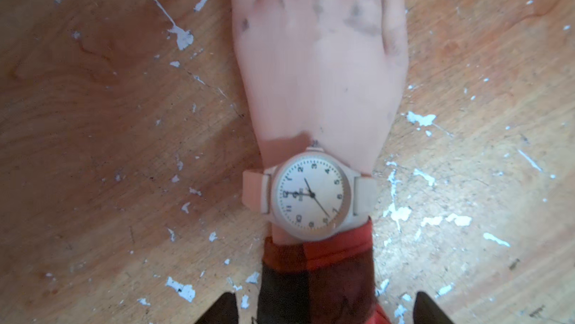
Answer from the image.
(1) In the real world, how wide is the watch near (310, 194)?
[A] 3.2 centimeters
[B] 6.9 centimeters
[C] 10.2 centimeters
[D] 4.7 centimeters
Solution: [D] 4.7 centimeters
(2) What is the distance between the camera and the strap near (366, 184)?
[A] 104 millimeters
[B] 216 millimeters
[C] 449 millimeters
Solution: [A] 104 millimeters
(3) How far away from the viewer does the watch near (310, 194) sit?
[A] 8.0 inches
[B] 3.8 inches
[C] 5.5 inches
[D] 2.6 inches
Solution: [B] 3.8 inches
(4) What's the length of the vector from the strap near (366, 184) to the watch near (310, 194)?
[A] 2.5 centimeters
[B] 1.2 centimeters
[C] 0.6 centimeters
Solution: [A] 2.5 centimeters
